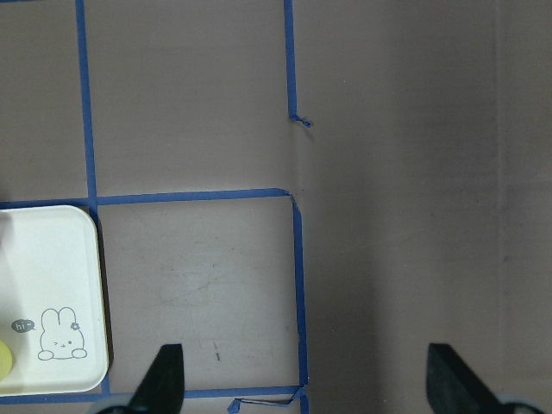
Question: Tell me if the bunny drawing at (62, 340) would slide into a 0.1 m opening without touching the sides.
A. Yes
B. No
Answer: A

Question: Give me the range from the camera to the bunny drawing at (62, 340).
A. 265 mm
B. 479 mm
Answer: B

